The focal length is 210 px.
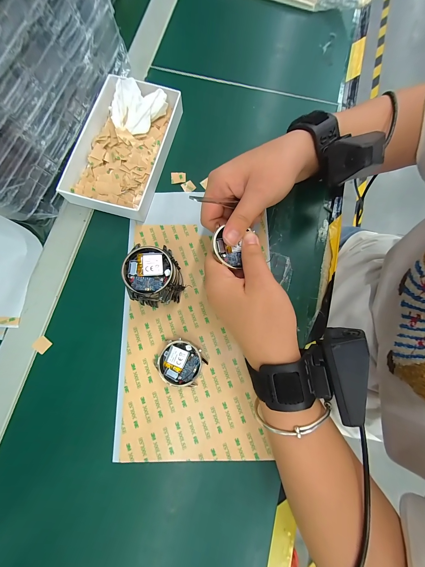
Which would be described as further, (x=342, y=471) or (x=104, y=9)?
(x=104, y=9)

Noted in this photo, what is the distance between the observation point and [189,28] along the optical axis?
377 mm

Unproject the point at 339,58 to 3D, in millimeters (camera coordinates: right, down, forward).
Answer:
(191, -339, 316)

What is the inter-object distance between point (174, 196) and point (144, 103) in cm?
11.8

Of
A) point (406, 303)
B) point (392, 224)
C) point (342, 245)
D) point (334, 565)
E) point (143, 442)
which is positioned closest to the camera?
point (334, 565)

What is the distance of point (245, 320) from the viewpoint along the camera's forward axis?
172 mm

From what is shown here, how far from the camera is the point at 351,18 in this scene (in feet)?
1.059

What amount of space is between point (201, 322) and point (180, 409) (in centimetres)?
9.2

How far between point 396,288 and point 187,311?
0.859 feet

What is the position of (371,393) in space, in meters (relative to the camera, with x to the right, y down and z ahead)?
(0.223, 0.154, 0.295)

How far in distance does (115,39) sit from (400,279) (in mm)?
487

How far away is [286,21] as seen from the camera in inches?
13.25

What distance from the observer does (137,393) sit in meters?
0.221

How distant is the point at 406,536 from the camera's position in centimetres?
15.4

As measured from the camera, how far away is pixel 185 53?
1.301 ft

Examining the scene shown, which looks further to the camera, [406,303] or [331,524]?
[406,303]

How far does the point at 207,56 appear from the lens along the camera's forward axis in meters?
0.384

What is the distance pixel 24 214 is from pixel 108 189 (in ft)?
0.306

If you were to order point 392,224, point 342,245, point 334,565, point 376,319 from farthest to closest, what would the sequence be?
1. point 392,224
2. point 342,245
3. point 376,319
4. point 334,565

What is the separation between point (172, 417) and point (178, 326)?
0.092 meters

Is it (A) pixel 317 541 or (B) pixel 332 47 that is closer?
(A) pixel 317 541

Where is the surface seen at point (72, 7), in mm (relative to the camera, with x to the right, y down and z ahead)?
(-148, -290, 221)

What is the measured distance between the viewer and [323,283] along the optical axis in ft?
0.806
